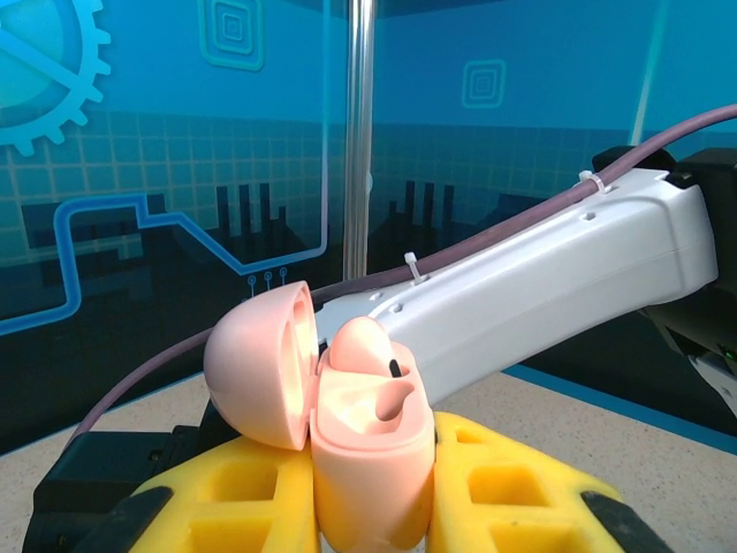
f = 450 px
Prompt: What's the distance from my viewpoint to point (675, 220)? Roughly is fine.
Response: ~0.18 metres

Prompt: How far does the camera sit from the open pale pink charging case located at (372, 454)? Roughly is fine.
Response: ~0.06 metres

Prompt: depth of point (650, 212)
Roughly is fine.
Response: ~0.18 metres

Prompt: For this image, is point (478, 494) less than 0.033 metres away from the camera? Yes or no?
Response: no

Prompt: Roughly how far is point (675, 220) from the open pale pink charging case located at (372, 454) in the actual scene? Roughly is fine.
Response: ~0.18 metres

